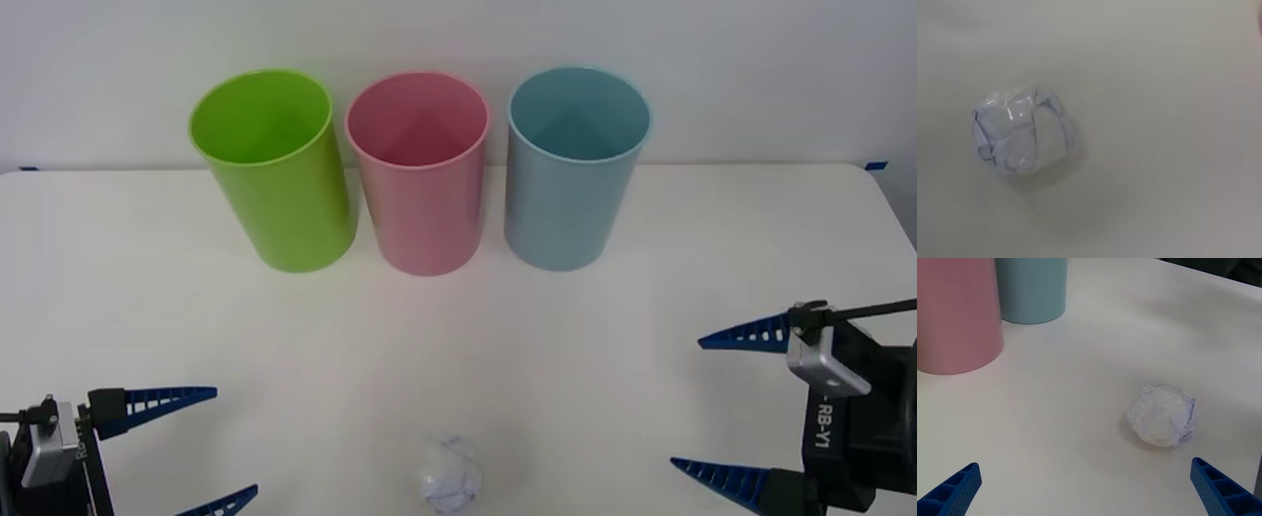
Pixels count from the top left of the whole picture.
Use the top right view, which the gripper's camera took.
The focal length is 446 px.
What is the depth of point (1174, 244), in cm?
36.0
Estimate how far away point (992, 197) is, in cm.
37.1
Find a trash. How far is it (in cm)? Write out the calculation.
Location: (1022, 133)
Edge pixels: (978, 152), (1063, 111)
Apparent size = √((1063 - 978)² + (152 - 111)²) = 94 px
True size ≈ 7.3 cm
Depth = focal length × true size / apparent size = 446 × 7.3 / 94 = 34.6 cm
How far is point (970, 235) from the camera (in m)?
0.35
